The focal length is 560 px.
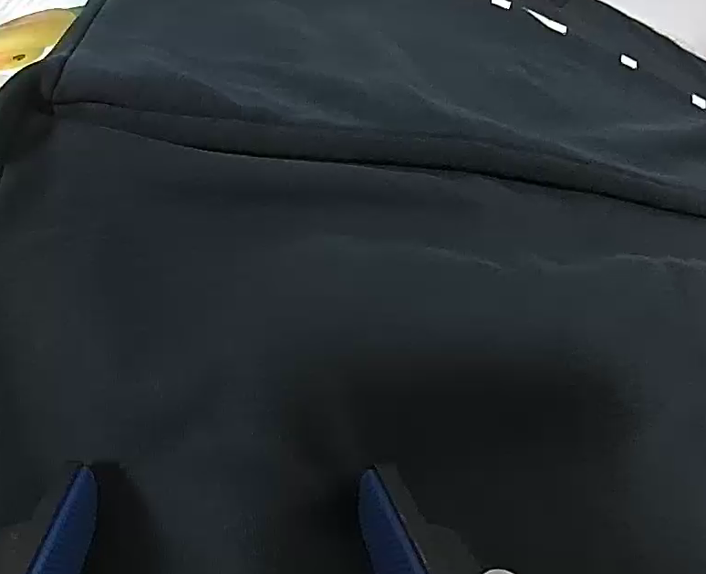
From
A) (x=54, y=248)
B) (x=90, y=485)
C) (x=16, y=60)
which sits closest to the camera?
(x=90, y=485)

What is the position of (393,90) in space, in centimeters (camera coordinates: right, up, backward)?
(1.9, 8.1, -22.3)

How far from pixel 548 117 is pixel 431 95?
70 mm

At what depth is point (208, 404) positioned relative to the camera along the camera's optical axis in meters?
0.123

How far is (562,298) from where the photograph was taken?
168 mm

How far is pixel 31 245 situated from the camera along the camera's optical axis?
0.137 metres

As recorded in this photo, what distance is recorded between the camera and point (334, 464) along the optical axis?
0.403ft

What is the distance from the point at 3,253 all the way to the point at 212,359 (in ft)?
0.225

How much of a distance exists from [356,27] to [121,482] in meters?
0.232

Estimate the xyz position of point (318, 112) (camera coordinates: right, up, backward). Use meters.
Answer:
(-0.011, 0.064, -0.200)

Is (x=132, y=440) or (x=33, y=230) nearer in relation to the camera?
(x=132, y=440)

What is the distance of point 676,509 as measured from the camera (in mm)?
138

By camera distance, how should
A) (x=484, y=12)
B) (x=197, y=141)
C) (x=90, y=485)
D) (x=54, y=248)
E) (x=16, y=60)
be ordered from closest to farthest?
1. (x=90, y=485)
2. (x=54, y=248)
3. (x=197, y=141)
4. (x=16, y=60)
5. (x=484, y=12)

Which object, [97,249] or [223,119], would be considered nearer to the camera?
[97,249]

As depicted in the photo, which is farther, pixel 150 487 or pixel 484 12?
pixel 484 12

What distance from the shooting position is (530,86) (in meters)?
0.278

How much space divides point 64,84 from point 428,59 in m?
0.167

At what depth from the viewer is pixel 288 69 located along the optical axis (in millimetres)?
211

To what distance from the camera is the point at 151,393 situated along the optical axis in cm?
12.1

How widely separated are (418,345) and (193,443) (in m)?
0.062

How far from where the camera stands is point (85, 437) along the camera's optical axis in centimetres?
11.1

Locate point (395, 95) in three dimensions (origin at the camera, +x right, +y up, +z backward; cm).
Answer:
(2.0, 7.8, -22.1)

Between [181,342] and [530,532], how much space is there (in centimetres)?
9.9
